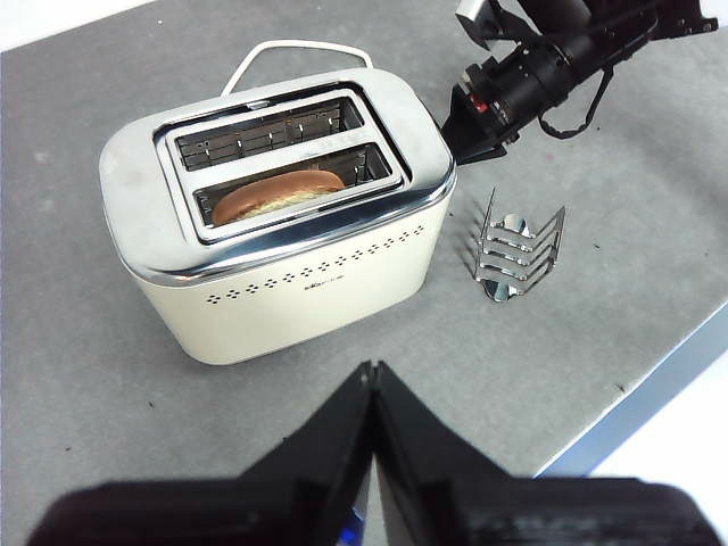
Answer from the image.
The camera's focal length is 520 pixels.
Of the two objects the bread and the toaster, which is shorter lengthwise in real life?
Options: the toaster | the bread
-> the bread
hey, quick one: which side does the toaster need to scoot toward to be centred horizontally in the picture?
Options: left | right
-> right
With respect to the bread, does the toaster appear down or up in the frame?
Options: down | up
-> down
